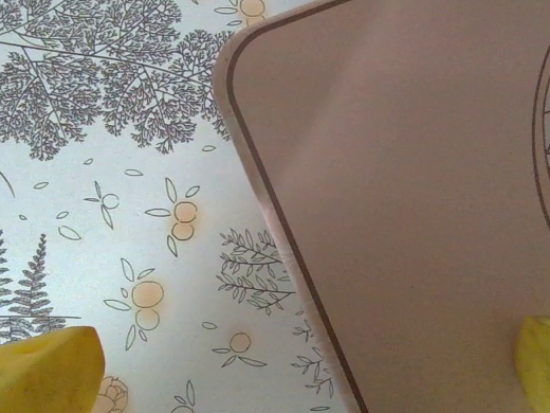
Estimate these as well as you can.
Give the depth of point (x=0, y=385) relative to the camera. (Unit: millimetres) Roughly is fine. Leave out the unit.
69
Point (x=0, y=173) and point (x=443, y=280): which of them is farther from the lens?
point (x=0, y=173)
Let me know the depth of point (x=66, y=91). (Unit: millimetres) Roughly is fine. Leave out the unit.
180
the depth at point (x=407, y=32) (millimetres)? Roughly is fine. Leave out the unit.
92
